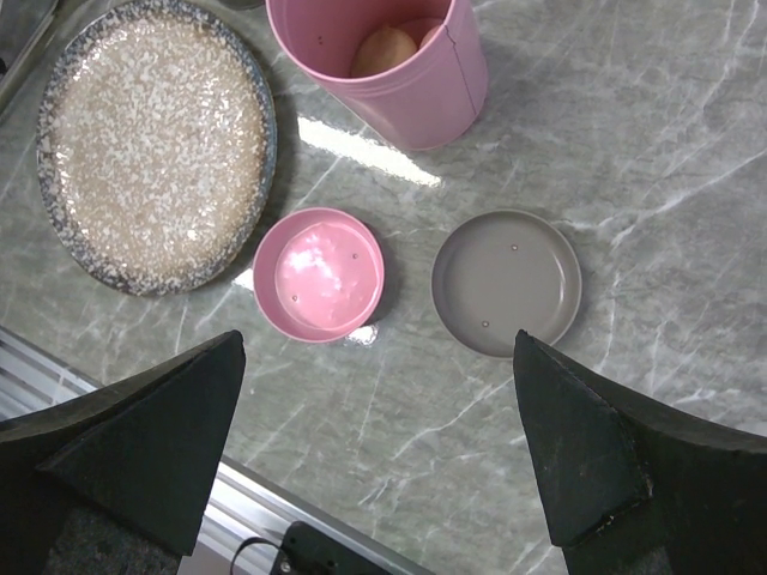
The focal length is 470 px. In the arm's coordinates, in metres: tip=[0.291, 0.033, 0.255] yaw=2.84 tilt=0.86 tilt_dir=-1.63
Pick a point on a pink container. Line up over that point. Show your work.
Pink container: at (427, 101)
Spot straight below the gripper: (471, 295)
Error right in the image ≈ -0.014 m
Error up in the image ≈ 0.123 m
Image right, in the arm's axes = (cos(yaw), sin(yaw)) = (cos(2.84), sin(2.84)) = (-0.955, 0.297)
Image up, in the arm's axes = (-sin(yaw), cos(yaw)) = (-0.297, -0.955)
Move = error right × image right + error up × image up = -0.014 × (-0.955, 0.297) + 0.123 × (-0.297, -0.955) = (-0.023, -0.122) m
New position = tip + move = (0.291, 0.033) + (-0.023, -0.122) = (0.268, -0.089) m
Length of the move = √((-0.023)² + (-0.122)²) = 0.124 m
Lined up to begin with (within 0.02 m)? 0.124 ≥ 0.02, so no
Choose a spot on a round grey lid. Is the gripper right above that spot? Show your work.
Round grey lid: at (507, 270)
Spot straight below the gripper: (471, 295)
Error right in the image ≈ 0.028 m
Error up in the image ≈ 0.020 m
Image right, in the arm's axes = (cos(yaw), sin(yaw)) = (cos(2.84), sin(2.84)) = (-0.955, 0.297)
Image up, in the arm's axes = (-sin(yaw), cos(yaw)) = (-0.297, -0.955)
Move = error right × image right + error up × image up = 0.028 × (-0.955, 0.297) + 0.020 × (-0.297, -0.955) = (-0.033, -0.011) m
New position = tip + move = (0.291, 0.033) + (-0.033, -0.011) = (0.258, 0.022) m
Length of the move = √((-0.033)² + (-0.011)²) = 0.035 m
Lined up (within 0.02 m)? 0.035 ≥ 0.02, so no
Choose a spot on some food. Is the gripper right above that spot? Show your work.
Food: at (387, 47)
Spot straight below the gripper: (471, 295)
Error right in the image ≈ -0.059 m
Error up in the image ≈ 0.189 m
Image right, in the arm's axes = (cos(yaw), sin(yaw)) = (cos(2.84), sin(2.84)) = (-0.955, 0.297)
Image up, in the arm's axes = (-sin(yaw), cos(yaw)) = (-0.297, -0.955)
Move = error right × image right + error up × image up = -0.059 × (-0.955, 0.297) + 0.189 × (-0.297, -0.955) = (0.000, -0.198) m
New position = tip + move = (0.291, 0.033) + (0.000, -0.198) = (0.291, -0.165) m
Length of the move = √(0.000² + (-0.198)²) = 0.198 m
Lined up (within 0.02 m)? 0.198 ≥ 0.02, so no
